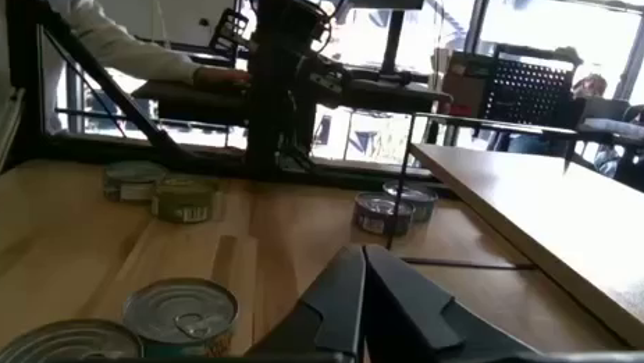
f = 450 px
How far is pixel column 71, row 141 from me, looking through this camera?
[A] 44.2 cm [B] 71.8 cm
B
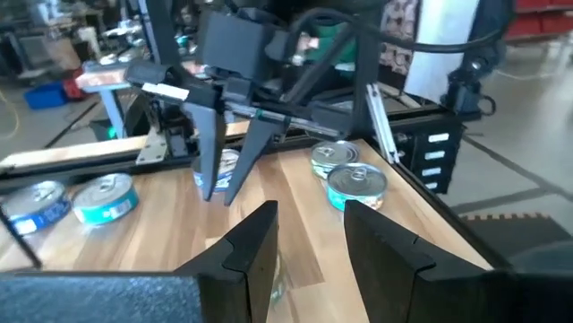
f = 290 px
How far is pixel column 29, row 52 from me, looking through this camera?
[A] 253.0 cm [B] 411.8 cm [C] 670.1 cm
B
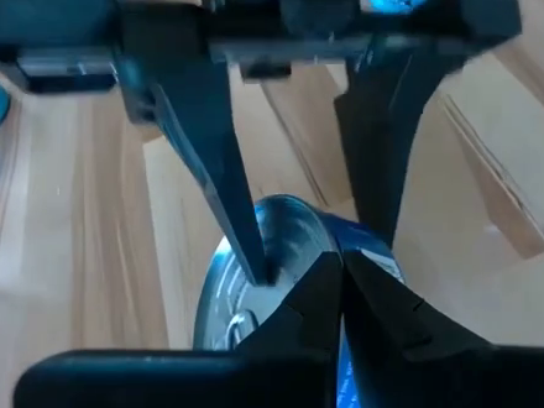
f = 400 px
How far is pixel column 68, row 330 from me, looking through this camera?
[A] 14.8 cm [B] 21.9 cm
B
